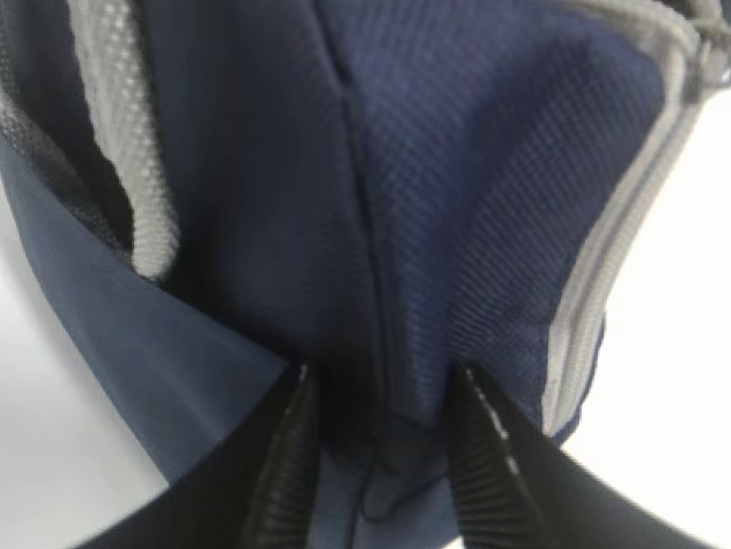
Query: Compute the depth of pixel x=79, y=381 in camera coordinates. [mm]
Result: Somewhere near 236 millimeters.
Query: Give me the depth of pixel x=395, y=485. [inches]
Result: It's 4.7 inches away.
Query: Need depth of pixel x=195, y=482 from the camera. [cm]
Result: It's roughly 7.7 centimeters from the lens.
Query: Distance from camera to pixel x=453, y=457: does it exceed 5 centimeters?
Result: yes
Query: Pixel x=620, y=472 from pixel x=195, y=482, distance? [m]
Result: Close to 0.280 meters.
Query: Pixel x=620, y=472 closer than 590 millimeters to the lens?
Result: yes
